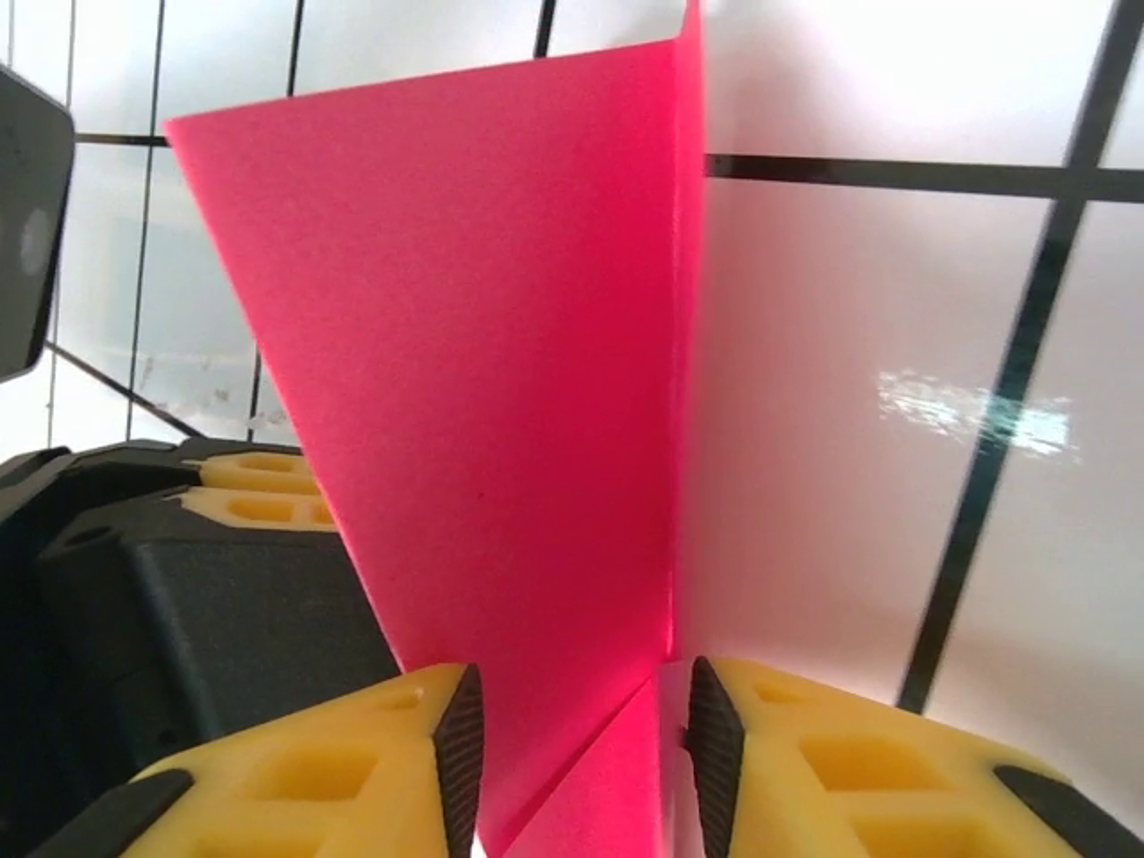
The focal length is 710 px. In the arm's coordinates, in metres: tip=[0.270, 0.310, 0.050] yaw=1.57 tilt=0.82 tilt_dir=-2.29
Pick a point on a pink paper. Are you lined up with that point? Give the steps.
Pink paper: pixel (458, 251)
Where the gripper would land if lowered vertically: (726, 637)
Gap right in the picture ≈ -0.006 m
Gap up in the picture ≈ 0.057 m
Picture right, in the arm's axes = (cos(yaw), sin(yaw)) = (cos(1.57), sin(1.57)) = (0.001, 1.000)
Picture up, in the arm's axes = (-sin(yaw), cos(yaw)) = (-1.000, 0.001)
Move = gap right * picture right + gap up * picture up = -0.006 * (0.001, 1.000) + 0.057 * (-1.000, 0.001) = (-0.057, -0.006) m
Goal = tip + move = (0.270, 0.310) + (-0.057, -0.006) = (0.213, 0.304) m
Length of the move = sqrt((-0.057)^2 + (-0.006)^2) = 0.057 m
Lined up (within 0.02 m)? 0.057 >= 0.02, so no
